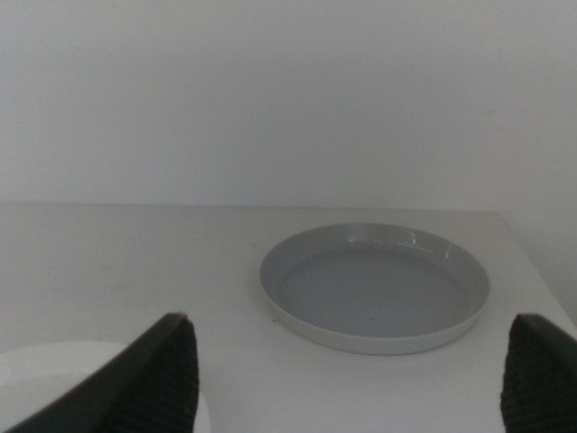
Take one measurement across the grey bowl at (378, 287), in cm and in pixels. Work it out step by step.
Actual size ≈ 18.2 cm
Opposite edges: (263, 288), (488, 288)
Size in pixels = 488 − 263 = 225 px
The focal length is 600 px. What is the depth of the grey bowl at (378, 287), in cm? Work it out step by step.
Distance from the camera = focal length × actual size / size in pixels = 600 × 18.2 / 225 = 48.5 cm
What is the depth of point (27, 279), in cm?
50.7
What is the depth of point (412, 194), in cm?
65.2
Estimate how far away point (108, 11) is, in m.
0.584
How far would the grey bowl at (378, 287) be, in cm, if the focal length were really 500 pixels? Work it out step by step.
Distance from the camera = focal length × actual size / size in pixels = 500 × 18.2 / 225 = 40.4 cm
